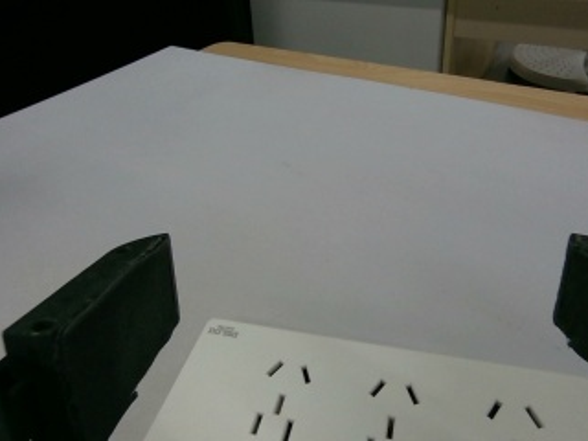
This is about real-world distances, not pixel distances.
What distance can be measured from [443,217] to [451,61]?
4.416ft

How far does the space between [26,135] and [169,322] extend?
464mm

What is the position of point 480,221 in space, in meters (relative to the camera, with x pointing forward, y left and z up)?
(0.250, -0.122, -0.001)

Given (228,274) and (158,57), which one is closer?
(228,274)

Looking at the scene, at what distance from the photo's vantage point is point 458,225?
0.822 ft

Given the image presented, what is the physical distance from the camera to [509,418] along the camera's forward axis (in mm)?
139

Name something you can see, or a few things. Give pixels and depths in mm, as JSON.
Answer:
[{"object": "flat white plastic power strip", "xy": [399, 390], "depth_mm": 154}]

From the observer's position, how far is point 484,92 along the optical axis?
0.408m

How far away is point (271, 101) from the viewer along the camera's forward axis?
1.423 feet

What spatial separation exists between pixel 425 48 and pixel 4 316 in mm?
1458

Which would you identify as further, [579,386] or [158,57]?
[158,57]

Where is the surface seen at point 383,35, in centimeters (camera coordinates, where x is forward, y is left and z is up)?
(143.9, -32.8, 67.8)

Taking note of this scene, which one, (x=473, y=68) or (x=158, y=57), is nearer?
(x=158, y=57)

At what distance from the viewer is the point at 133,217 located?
1.019 ft

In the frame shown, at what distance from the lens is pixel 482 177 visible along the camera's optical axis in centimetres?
28.3

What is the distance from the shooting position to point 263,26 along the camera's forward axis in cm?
171.2

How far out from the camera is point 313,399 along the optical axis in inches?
6.23

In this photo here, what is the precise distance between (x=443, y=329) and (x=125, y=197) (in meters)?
0.262
